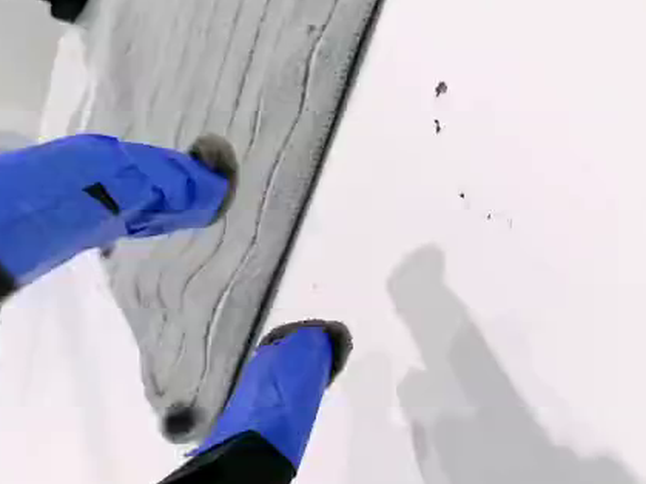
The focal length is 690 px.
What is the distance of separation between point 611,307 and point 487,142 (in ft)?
0.151

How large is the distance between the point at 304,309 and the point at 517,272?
77 mm

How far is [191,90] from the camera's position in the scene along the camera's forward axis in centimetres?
30.1

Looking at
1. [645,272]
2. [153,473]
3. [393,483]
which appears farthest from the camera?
[153,473]

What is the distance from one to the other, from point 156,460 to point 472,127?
18.1 cm

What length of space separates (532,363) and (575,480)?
0.021 metres

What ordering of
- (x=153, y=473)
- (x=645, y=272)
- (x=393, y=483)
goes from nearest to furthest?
(x=645, y=272) → (x=393, y=483) → (x=153, y=473)

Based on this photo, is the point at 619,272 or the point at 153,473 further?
the point at 153,473

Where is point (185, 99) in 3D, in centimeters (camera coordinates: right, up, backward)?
(-5.8, 6.1, -30.6)

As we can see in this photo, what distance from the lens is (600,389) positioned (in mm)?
108

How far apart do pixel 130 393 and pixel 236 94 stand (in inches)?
5.33

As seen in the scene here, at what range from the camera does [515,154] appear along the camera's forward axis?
13.3 cm

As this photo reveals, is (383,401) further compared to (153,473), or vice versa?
(153,473)

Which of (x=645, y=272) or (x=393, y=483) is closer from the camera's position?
(x=645, y=272)

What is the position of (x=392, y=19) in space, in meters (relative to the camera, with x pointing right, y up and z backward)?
(0.018, 0.057, -0.179)

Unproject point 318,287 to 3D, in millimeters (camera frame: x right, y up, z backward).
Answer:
(-1, -12, -186)

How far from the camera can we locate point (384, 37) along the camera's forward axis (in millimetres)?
180

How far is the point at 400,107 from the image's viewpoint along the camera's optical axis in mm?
169

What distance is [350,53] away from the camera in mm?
189

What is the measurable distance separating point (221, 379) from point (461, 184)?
11.4cm

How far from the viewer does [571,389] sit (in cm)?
11.2

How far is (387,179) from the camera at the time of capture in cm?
16.8

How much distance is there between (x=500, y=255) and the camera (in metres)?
0.131
